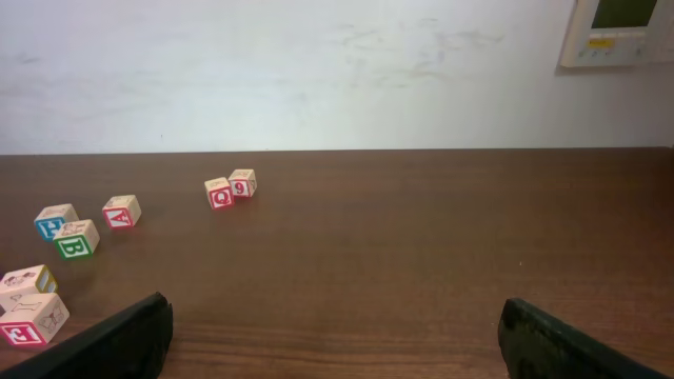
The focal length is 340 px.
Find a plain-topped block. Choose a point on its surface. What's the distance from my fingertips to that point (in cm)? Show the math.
Where the fingertips would meet: at (333, 314), depth: about 9.5 cm
Plain-topped block: at (122, 206), depth: about 41.9 cm
Forward = object depth - fingertip depth = 41.9 - 9.5 = 32.4 cm
Right of the fingertips: about -26.1 cm
Down from the fingertips: about -1.2 cm
Straight-line distance = sqrt(forward^2 + right^2 + down^2) = sqrt(32.4^2 + (-26.1)^2 + (-1.2)^2) = 41.6 cm
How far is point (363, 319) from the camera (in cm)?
29.9
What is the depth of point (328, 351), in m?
0.274
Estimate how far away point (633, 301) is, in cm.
30.7
